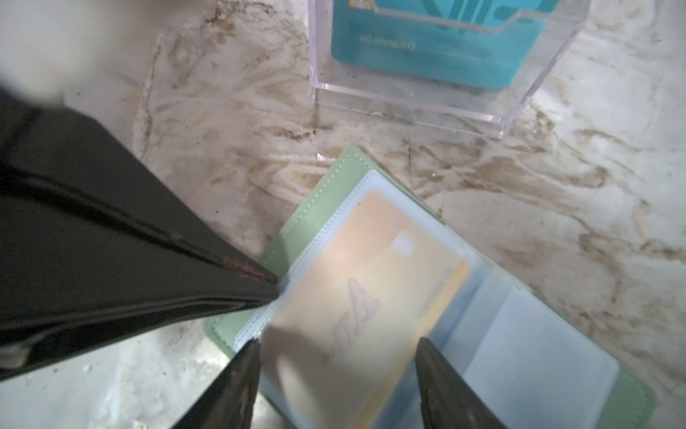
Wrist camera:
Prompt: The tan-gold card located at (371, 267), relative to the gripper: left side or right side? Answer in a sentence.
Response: Relative to the end effector, the tan-gold card located at (371, 267) falls on the right.

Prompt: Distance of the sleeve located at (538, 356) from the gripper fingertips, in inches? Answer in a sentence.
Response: The sleeve located at (538, 356) is located 3.2 in from the end effector's fingertips.

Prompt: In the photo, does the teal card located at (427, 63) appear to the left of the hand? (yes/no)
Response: No

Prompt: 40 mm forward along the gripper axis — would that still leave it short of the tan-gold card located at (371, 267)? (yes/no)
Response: No

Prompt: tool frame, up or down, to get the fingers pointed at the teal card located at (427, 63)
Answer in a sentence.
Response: In the gripper frame, pointing straight at the teal card located at (427, 63) requires the gripper to move up.

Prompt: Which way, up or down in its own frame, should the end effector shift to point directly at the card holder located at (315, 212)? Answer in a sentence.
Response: To aim directly at the card holder located at (315, 212), the end effector must shift, in its own frame, up.

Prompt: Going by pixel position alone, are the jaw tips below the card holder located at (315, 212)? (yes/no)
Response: Yes.

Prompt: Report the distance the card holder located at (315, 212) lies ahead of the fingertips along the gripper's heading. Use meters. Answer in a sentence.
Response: In the pointing direction, the distance still to close between the jaws and the card holder located at (315, 212) is 0.038 m.

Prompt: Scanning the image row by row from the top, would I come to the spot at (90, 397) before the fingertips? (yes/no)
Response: No.

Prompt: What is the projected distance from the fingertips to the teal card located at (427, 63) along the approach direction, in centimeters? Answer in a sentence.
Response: Only counting the approach direction, the teal card located at (427, 63) is forward of the fingertip plane by 7.6 cm.

